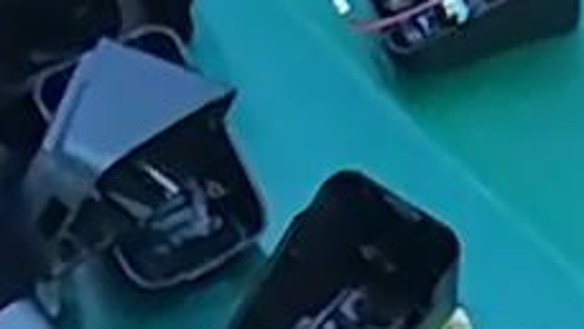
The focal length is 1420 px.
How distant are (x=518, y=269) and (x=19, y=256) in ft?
0.471

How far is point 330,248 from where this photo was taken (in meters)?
0.370

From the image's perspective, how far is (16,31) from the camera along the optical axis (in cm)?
45.3

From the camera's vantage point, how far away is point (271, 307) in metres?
0.370

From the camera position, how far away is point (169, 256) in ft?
1.343

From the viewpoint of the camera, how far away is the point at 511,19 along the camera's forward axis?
0.446 meters

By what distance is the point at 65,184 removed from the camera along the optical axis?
13.53 inches

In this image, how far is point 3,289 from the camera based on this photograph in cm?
35.2

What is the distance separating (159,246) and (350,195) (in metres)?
0.067

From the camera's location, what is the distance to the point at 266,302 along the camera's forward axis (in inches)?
14.55

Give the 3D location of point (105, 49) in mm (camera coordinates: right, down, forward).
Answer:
(-49, -31, 385)

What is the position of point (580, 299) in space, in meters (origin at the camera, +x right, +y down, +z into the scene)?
(0.083, 0.039, 0.407)

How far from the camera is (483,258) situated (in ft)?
1.334

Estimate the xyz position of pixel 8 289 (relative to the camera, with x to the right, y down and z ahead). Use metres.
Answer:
(-0.068, 0.030, 0.354)

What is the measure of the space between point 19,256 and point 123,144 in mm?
38
